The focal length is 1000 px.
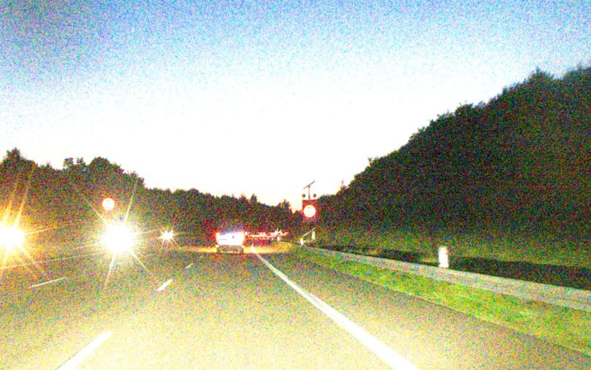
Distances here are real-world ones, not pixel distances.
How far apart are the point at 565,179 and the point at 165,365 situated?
29799 mm

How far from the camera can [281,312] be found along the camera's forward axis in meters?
19.5

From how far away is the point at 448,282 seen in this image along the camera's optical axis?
85.8ft

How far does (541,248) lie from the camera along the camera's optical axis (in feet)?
101

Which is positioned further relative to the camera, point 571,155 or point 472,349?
point 571,155

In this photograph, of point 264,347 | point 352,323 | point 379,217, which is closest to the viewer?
point 264,347

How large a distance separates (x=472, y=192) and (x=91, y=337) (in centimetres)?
4181

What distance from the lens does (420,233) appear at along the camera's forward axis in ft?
173

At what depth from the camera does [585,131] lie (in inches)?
1929

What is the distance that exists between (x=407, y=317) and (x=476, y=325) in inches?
69.1

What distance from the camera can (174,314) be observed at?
60.8 feet

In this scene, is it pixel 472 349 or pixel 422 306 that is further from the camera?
pixel 422 306

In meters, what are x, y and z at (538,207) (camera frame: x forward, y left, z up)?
(38.31, -9.16, -0.84)

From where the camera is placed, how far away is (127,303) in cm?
2103

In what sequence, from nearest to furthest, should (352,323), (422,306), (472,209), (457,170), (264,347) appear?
(264,347), (352,323), (422,306), (472,209), (457,170)

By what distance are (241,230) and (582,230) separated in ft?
144

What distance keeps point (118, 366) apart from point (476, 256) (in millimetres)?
26892

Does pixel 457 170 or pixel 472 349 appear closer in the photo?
pixel 472 349

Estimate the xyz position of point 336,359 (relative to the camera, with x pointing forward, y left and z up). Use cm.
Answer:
(1233, -50, -205)

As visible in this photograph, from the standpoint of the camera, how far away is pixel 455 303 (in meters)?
22.3

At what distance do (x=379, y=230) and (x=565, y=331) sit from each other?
54.6 m

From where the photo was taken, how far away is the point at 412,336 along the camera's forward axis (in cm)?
1526

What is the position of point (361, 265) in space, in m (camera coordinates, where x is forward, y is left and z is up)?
(39.65, -2.60, -3.05)
